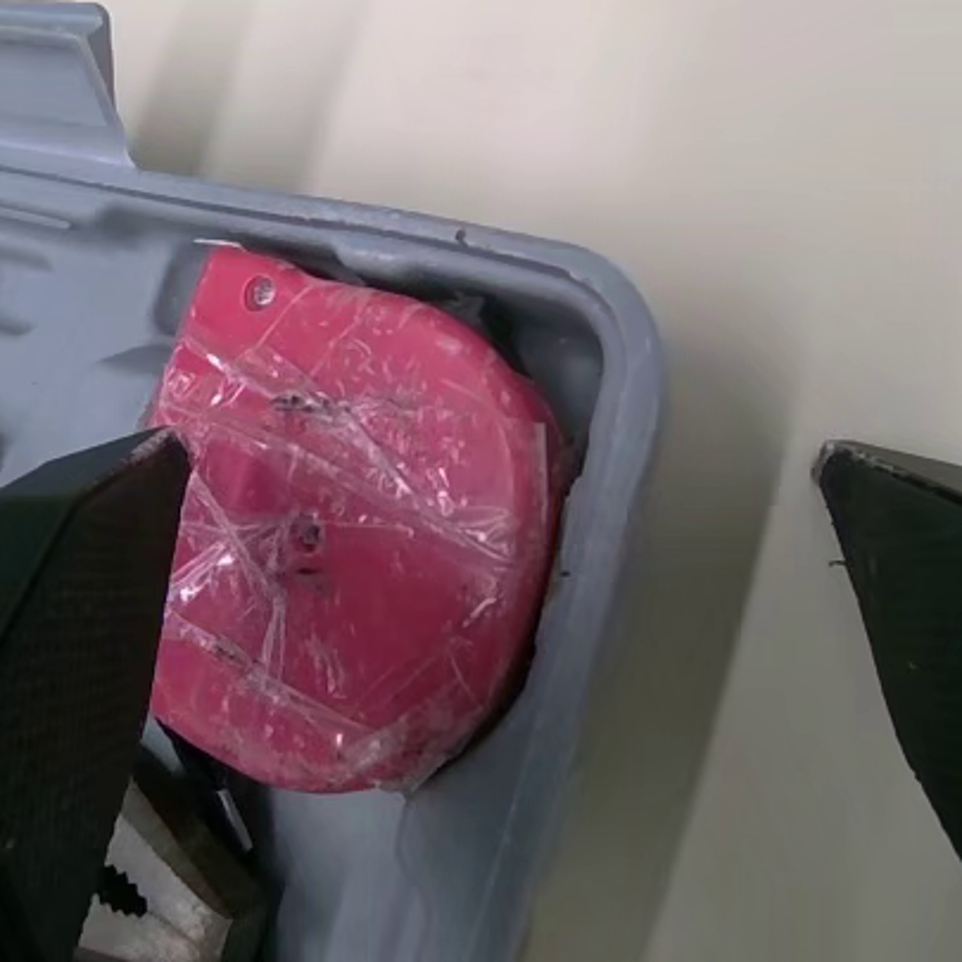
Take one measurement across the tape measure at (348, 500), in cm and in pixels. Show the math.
Real size ≈ 5.9 cm
Edge pixels: (264, 783), (410, 296)
Size in pixels = √((410 - 264)² + (783 - 296)²) = 508 px
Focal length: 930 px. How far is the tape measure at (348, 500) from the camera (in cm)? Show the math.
Distance = focal length × real size / size in pixels = 930 × 5.9 / 508 = 10.8 cm
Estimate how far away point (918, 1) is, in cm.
11.3
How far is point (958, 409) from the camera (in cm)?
10.1
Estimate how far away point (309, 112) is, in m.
0.149
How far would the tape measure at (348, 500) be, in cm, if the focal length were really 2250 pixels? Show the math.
Distance = focal length × real size / size in pixels = 2250 × 5.9 / 508 = 26.1 cm
